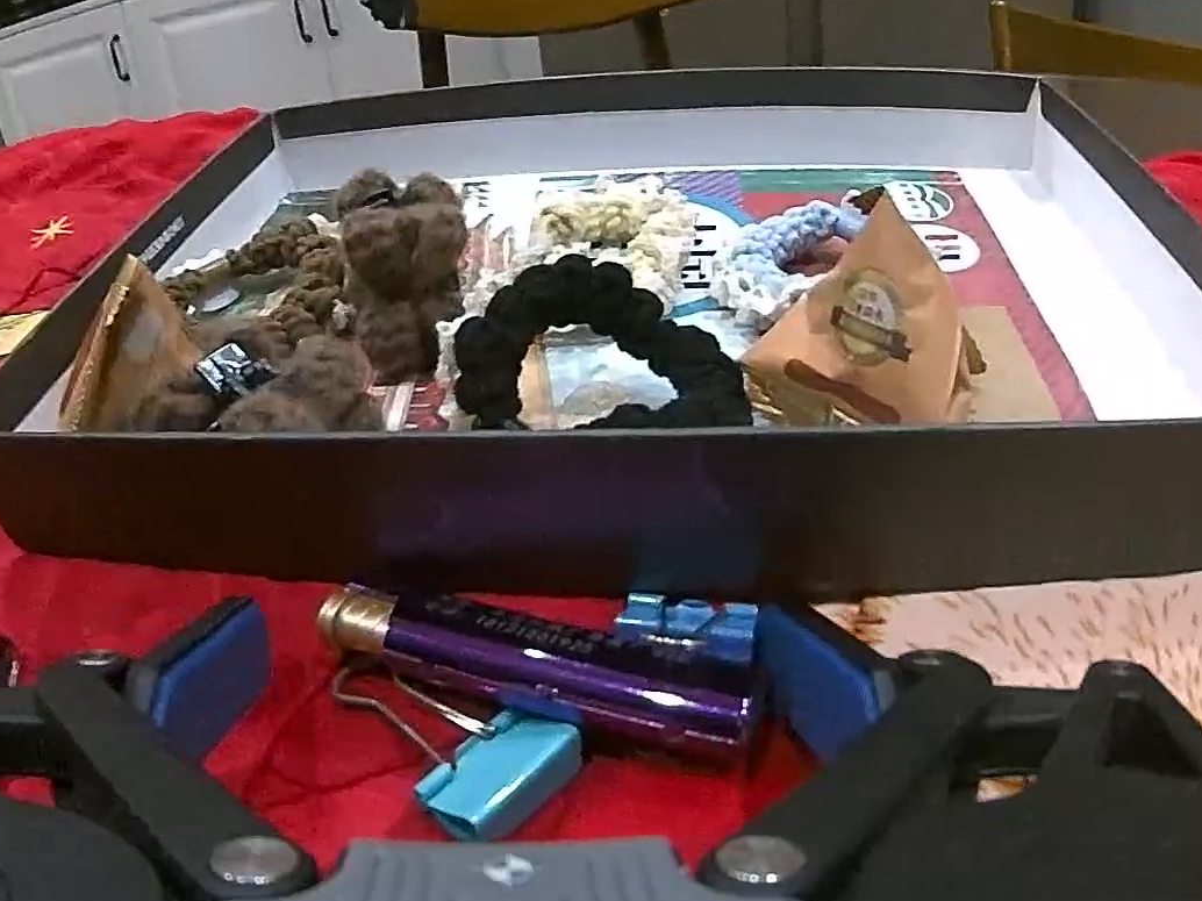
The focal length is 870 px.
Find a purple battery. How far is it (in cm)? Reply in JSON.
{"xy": [646, 693], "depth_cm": 13.8}
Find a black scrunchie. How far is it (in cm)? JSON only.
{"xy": [576, 290], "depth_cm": 19.5}
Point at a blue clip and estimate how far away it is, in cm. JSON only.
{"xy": [692, 626], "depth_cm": 15.6}
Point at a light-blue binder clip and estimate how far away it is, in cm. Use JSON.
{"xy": [510, 762], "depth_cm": 13.7}
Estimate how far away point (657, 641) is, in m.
0.150
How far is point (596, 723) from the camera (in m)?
0.141
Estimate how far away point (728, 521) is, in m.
0.153
